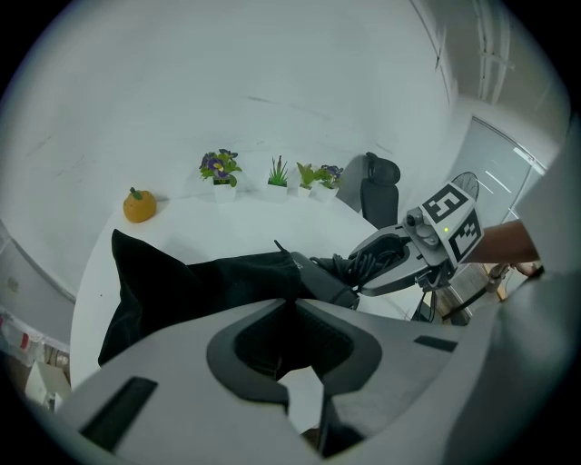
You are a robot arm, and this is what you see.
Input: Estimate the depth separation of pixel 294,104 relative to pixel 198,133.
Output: 0.062 m
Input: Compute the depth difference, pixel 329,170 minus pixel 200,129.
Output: 0.198 m
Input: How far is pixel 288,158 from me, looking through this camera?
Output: 0.488 m
